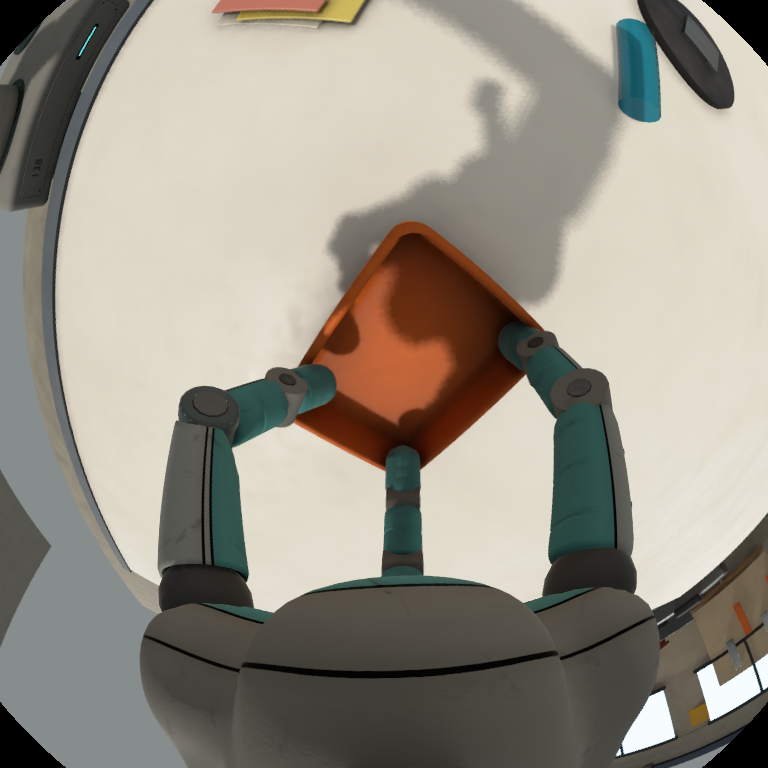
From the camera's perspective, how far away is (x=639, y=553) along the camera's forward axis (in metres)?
0.443

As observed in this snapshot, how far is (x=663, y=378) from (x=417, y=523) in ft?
0.987

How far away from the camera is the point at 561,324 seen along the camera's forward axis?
7.95 inches

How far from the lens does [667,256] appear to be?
16.5 cm

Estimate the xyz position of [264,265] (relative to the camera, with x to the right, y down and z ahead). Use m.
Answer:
(-0.082, -0.081, 0.184)

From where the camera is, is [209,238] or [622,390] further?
[622,390]

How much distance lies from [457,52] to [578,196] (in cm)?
13.4

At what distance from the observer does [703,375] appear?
22.0 cm

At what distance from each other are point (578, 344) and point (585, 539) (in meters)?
0.208

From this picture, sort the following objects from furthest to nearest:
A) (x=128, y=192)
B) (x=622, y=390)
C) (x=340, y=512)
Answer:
1. (x=340, y=512)
2. (x=622, y=390)
3. (x=128, y=192)

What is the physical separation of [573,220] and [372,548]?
15.75 inches

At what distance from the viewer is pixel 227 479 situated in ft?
0.236

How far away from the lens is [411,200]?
0.540 ft

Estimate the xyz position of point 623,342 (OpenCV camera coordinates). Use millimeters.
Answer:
(213, -37, 207)

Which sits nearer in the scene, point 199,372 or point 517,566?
point 199,372

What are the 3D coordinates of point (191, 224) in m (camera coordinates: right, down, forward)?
(-0.140, -0.116, 0.165)

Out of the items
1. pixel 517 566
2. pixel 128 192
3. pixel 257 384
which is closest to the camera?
pixel 257 384

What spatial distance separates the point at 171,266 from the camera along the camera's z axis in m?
0.179

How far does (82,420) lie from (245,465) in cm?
26.8

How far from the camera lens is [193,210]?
0.526 feet

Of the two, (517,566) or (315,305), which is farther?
(517,566)

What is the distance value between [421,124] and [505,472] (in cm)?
30.3

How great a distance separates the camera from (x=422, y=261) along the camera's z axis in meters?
0.149
